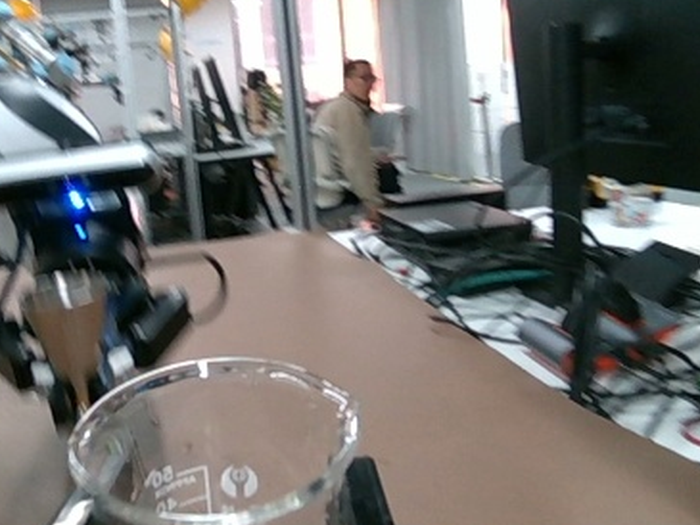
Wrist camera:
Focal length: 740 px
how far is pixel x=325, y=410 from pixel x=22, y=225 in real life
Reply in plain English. 31.7 cm or so.
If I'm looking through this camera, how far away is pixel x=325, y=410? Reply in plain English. Maybe 15.6 cm.
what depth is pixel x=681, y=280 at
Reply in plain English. 84.2 cm.
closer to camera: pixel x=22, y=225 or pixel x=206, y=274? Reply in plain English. The closer one is pixel x=22, y=225.
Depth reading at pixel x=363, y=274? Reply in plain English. 108.3 cm.
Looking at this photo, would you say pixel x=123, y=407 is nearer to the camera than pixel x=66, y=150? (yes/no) Yes
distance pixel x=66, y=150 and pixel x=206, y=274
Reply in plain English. My estimate is 71.1 cm.
